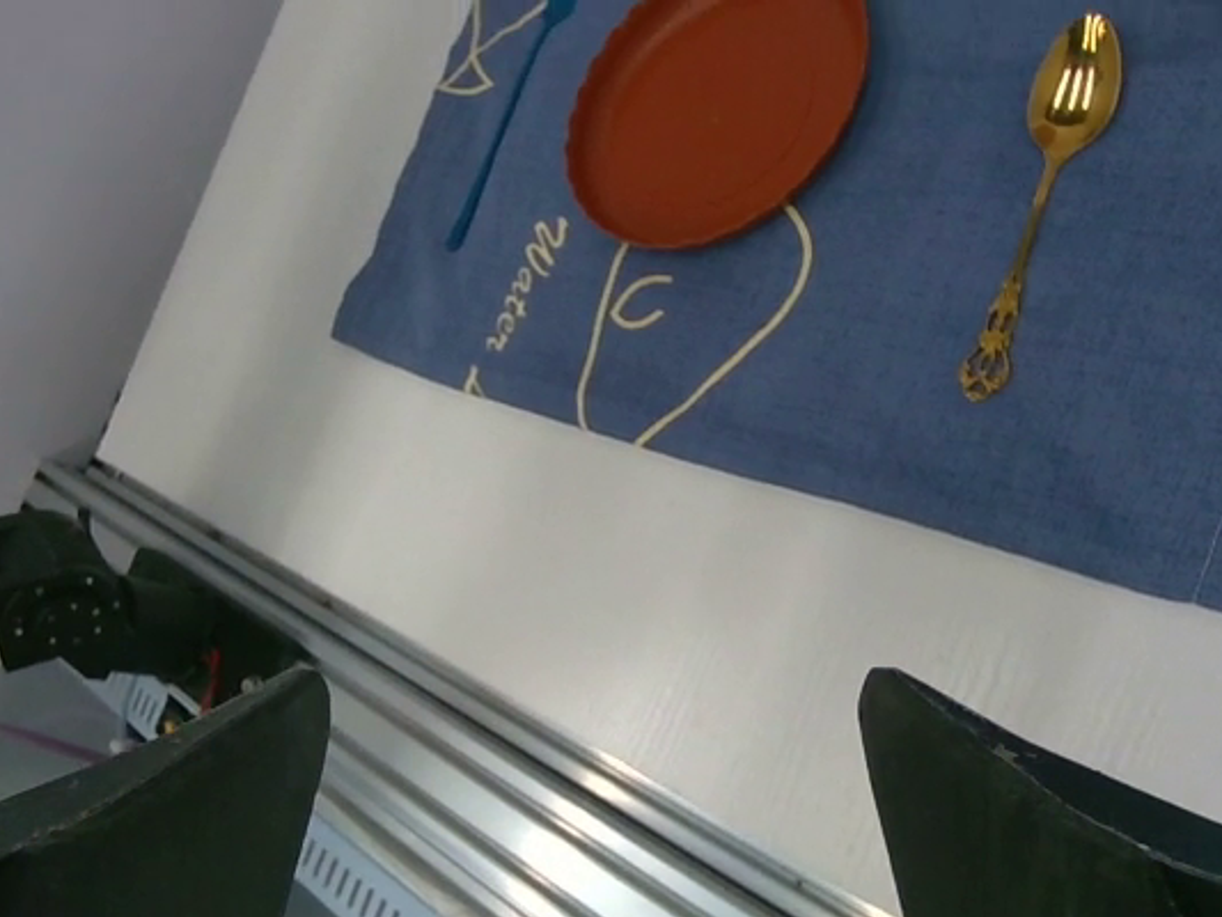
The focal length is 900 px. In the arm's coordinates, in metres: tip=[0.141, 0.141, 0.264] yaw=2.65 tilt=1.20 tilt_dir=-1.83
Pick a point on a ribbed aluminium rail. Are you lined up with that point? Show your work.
Ribbed aluminium rail: at (572, 828)
Spot straight below the gripper: (921, 750)
Error right in the picture ≈ -0.170 m
Error up in the picture ≈ -0.033 m
Picture right, in the arm's axes = (cos(yaw), sin(yaw)) = (cos(2.65), sin(2.65)) = (-0.882, 0.472)
Picture up, in the arm's axes = (-sin(yaw), cos(yaw)) = (-0.472, -0.882)
Move = error right × picture right + error up × picture up = -0.170 × (-0.882, 0.472) + (-0.033) × (-0.472, -0.882) = (0.166, -0.051) m
New position = tip + move = (0.141, 0.141) + (0.166, -0.051) = (0.307, 0.090) m
Distance to move = √(0.166² + (-0.051)²) = 0.174 m
Lined up (within 0.02 m)? 0.174 ≥ 0.02, so no
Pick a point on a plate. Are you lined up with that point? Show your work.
Plate: at (718, 111)
Spot straight below the gripper: (921, 750)
Error right in the picture ≈ -0.074 m
Error up in the picture ≈ 0.338 m
Picture right, in the arm's axes = (cos(yaw), sin(yaw)) = (cos(2.65), sin(2.65)) = (-0.882, 0.472)
Picture up, in the arm's axes = (-sin(yaw), cos(yaw)) = (-0.472, -0.882)
Move = error right × picture right + error up × picture up = -0.074 × (-0.882, 0.472) + 0.338 × (-0.472, -0.882) = (-0.094, -0.333) m
New position = tip + move = (0.141, 0.141) + (-0.094, -0.333) = (0.047, -0.192) m
Distance to move = √((-0.094)² + (-0.333)²) = 0.346 m
Lined up (within 0.02 m)? 0.346 ≥ 0.02, so no
